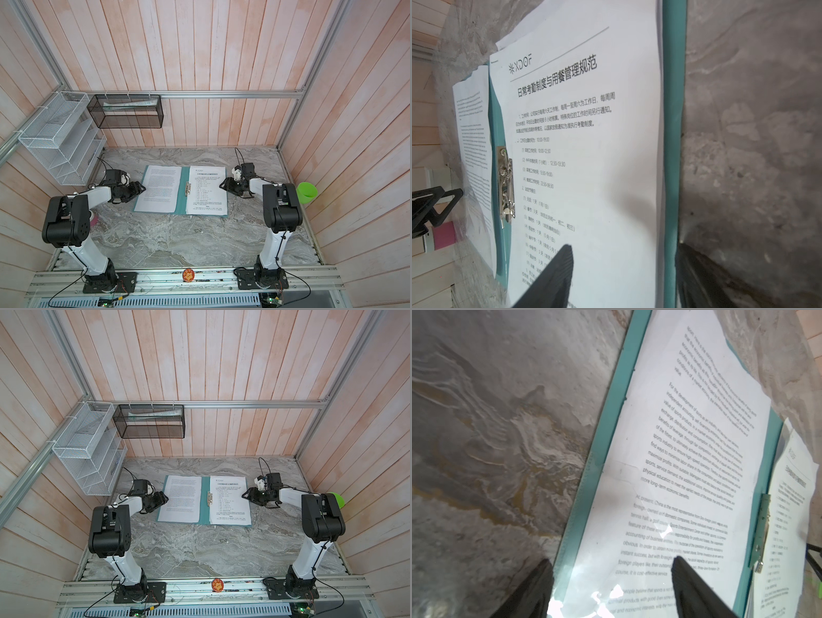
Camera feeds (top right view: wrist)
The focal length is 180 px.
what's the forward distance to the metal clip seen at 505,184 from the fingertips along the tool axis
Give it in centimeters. Roughly 12.6 cm ahead of the tips.
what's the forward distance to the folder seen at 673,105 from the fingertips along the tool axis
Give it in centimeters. Roughly 3.2 cm ahead of the tips.
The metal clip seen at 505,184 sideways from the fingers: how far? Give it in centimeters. 14.9 cm to the left, roughly.
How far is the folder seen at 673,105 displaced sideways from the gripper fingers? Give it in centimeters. For the folder seen at 673,105: 2.7 cm to the right.
